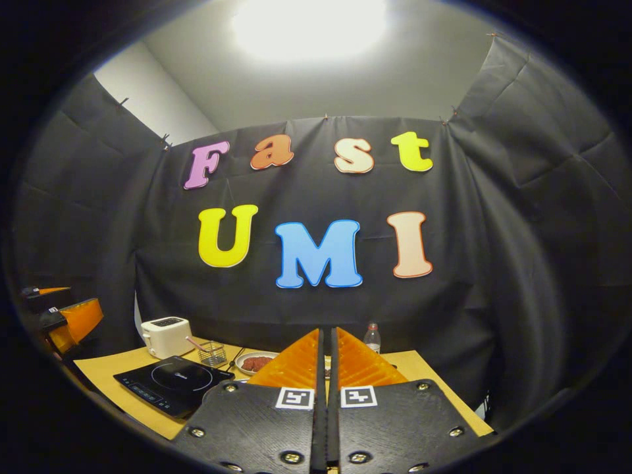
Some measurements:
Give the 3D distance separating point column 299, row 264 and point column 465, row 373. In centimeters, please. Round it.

100 centimeters

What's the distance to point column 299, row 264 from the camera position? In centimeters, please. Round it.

89 centimeters

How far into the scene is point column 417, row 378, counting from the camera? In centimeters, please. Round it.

50 centimeters

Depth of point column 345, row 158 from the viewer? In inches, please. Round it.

40 inches

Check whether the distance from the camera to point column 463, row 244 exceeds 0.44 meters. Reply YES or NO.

YES

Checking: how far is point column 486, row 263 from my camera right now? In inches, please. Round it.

27 inches

